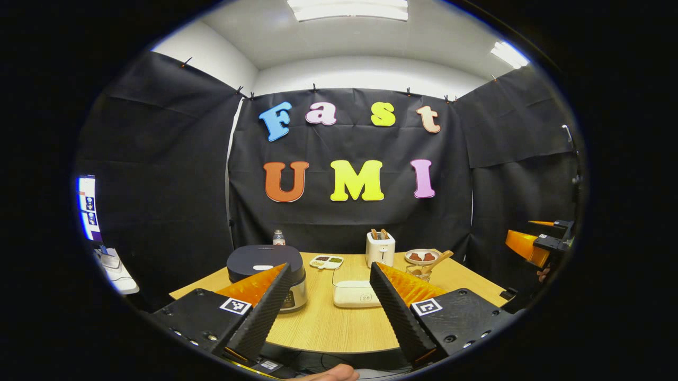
how far away is the surface at (321,74) from the camera in this shot
Tell me briefly.
I'd estimate 128.4 cm.
Less than 170 cm from the camera: is that where the surface at (330,211) is? (yes/no)
yes
please estimate depth for the surface at (466,169)
Tell me briefly.
Maybe 87.6 cm.
Which one is deeper in the image, the surface at (417,137) or the surface at (349,87)? Tell me briefly.
Farther: the surface at (349,87)
Along the viewing direction, how far away is the surface at (352,217)? Tell me briefly.
The depth is 102.7 cm.
